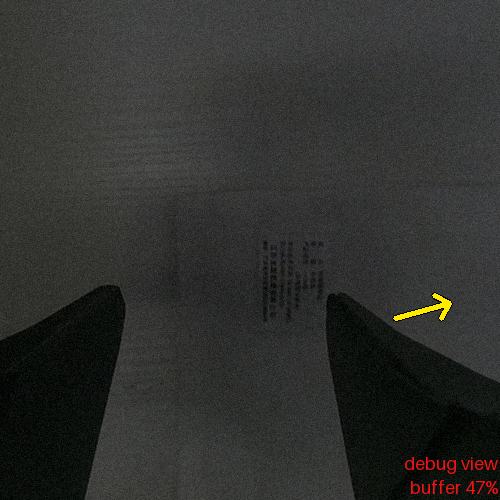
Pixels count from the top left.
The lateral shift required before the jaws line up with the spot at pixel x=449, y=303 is 8.2 centimetres to the right.
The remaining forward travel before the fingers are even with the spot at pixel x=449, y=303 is 2.2 centimetres.
